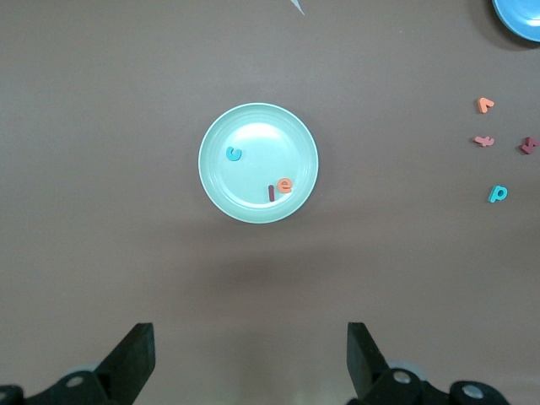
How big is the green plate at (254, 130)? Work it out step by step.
Actual size ≈ 19.9 cm
Edges: (258, 103), (258, 224)
Apparent size = 224 - 103 = 121 px
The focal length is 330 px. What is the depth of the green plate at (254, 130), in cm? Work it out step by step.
Depth = focal length × actual size / apparent size = 330 × 19.9 / 121 = 54.3 cm
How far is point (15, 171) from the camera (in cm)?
56.0
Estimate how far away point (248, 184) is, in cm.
56.3
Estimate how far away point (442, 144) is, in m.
0.562
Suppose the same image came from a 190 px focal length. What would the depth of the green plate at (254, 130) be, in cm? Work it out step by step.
Depth = focal length × actual size / apparent size = 190 × 19.9 / 121 = 31.2 cm
